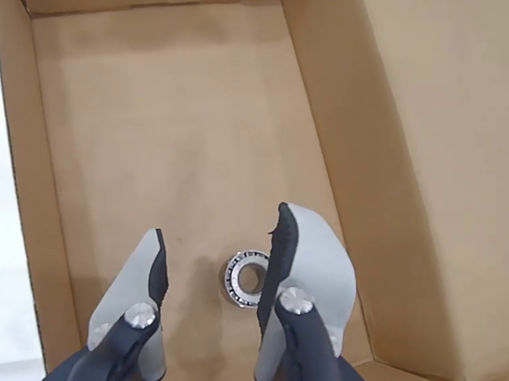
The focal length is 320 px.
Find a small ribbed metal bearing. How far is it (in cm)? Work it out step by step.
Location: (243, 277)
Edge pixels: (237, 304), (250, 249)
Apparent span = sqrt((250 - 237)^2 + (304 - 249)^2) = 57 px
Actual span: about 3.7 cm
Depth = focal length * actual span / apparent span = 320 * 3.7 / 57 = 20.8 cm
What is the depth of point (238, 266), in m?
0.209
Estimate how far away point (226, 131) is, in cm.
23.4
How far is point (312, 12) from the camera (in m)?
0.229
